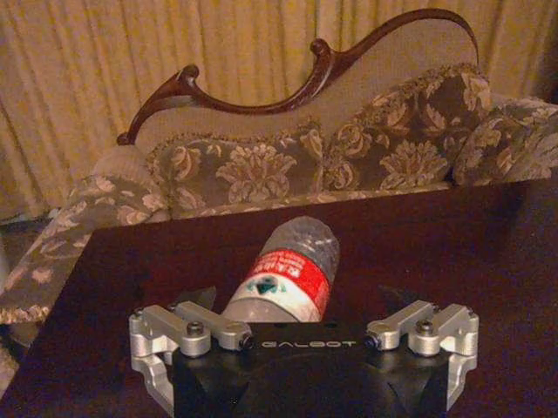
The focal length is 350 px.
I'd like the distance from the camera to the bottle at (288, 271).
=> Roughly 23.8 centimetres.
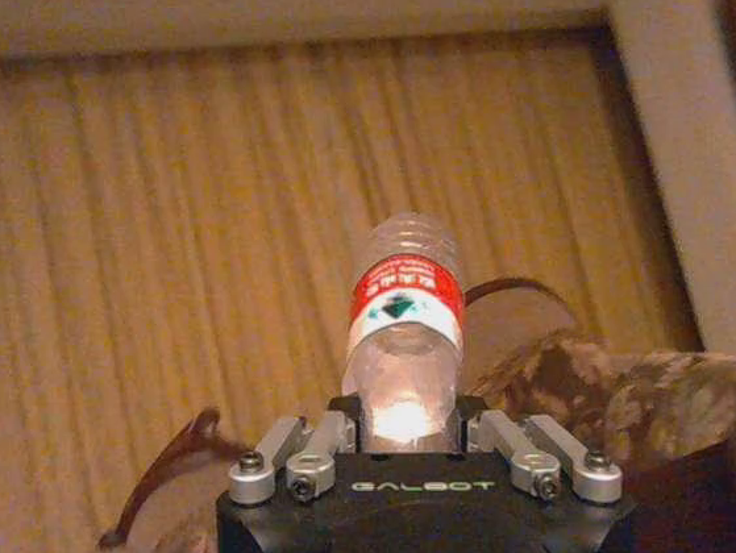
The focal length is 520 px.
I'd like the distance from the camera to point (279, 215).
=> Roughly 224.6 centimetres.
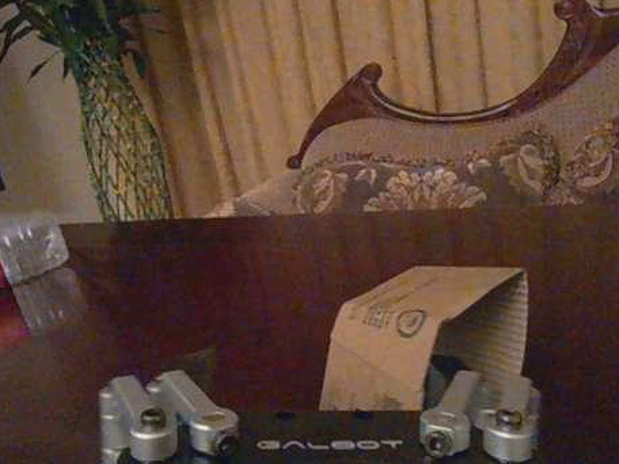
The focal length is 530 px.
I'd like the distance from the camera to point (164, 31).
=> Roughly 254.7 centimetres.
